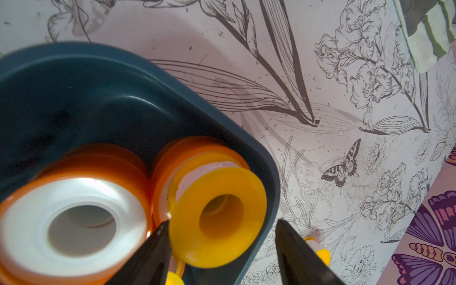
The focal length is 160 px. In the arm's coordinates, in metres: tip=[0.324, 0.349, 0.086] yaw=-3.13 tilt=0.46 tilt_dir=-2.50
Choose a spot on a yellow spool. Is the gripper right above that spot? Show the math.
Yellow spool: pixel (206, 236)
Going straight down, the gripper lands at: (225, 231)
Offset right in the picture ~ -0.011 m
Offset up in the picture ~ 0.001 m
Picture right, in the arm's axes = (cos(yaw), sin(yaw)) = (cos(-3.13), sin(-3.13)) = (-1.000, -0.012)
Picture up, in the arm's axes = (-sin(yaw), cos(yaw)) = (0.012, -1.000)
Move = offset right * picture right + offset up * picture up = -0.011 * (-1.000, -0.012) + 0.001 * (0.012, -1.000) = (0.011, -0.001) m
New position = tip + move = (0.324, 0.349) + (0.011, -0.001) = (0.335, 0.348) m
Distance to move = sqrt(0.011**2 + (-0.001)**2) = 0.011 m
Lined up (within 0.02 m)? 0.011 < 0.02, so yes
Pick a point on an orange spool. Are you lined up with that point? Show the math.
Orange spool: pixel (87, 195)
Going straight down, the gripper lands at: (225, 231)
Offset right in the picture ~ -0.070 m
Offset up in the picture ~ 0.024 m
Picture right, in the arm's axes = (cos(yaw), sin(yaw)) = (cos(-3.13), sin(-3.13)) = (-1.000, -0.012)
Picture up, in the arm's axes = (-sin(yaw), cos(yaw)) = (0.012, -1.000)
Move = offset right * picture right + offset up * picture up = -0.070 * (-1.000, -0.012) + 0.024 * (0.012, -1.000) = (0.070, -0.023) m
New position = tip + move = (0.324, 0.349) + (0.070, -0.023) = (0.394, 0.326) m
Distance to move = sqrt(0.070**2 + (-0.023)**2) = 0.074 m
Lined up (within 0.02 m)? 0.074 >= 0.02, so no
